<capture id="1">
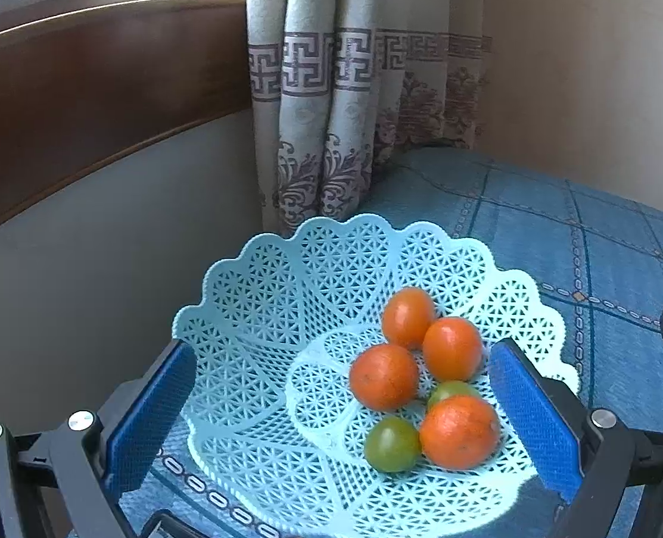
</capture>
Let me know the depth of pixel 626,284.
0.277 m
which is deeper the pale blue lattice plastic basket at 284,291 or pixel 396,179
Pixel 396,179
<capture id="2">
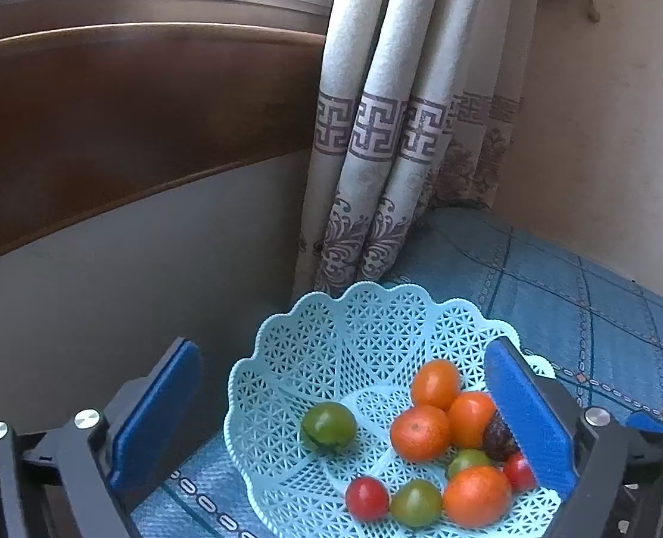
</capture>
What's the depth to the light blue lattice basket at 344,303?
0.269 m
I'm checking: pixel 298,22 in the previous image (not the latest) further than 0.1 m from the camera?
Yes
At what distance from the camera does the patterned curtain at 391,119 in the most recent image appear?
0.252 m
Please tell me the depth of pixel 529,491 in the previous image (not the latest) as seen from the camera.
0.157 m
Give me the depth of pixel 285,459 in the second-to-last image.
0.172 m
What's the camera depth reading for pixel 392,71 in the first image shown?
0.381 m
